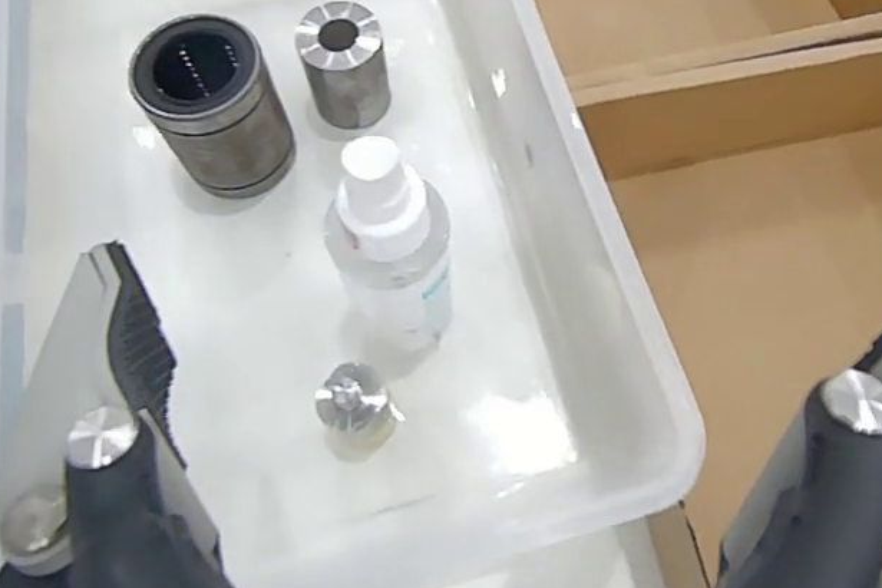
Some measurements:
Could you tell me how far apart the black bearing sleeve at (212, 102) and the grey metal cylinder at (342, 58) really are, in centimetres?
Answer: 5.9
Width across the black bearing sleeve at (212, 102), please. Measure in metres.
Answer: 0.048
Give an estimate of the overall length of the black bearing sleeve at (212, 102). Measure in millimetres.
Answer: 81
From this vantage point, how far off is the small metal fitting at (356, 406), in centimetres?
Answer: 25.7
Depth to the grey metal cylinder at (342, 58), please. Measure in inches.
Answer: 11.7
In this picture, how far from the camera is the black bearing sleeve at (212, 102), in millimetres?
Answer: 263
